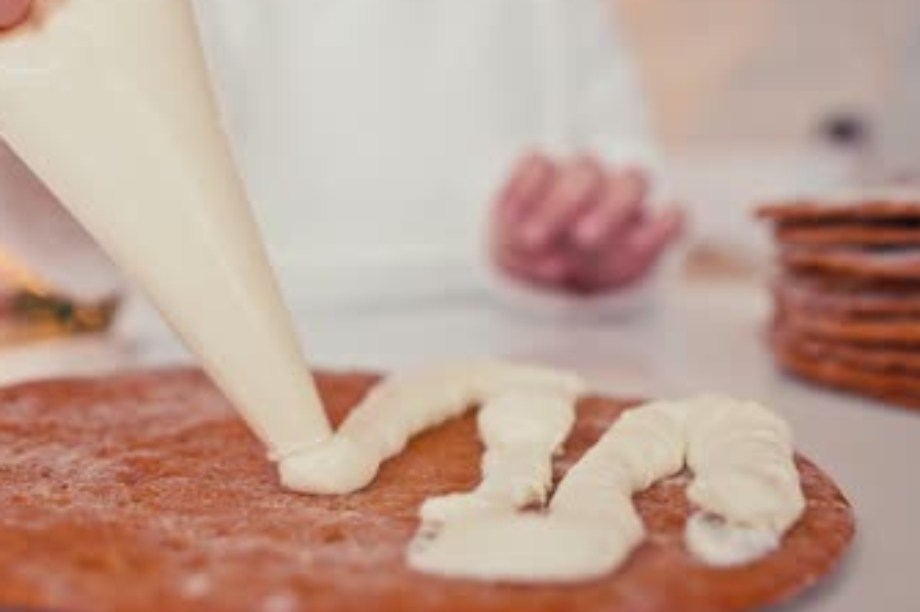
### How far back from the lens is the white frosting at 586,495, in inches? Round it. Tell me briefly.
Looks like 11in.

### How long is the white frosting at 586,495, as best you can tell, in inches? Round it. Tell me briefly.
4in.

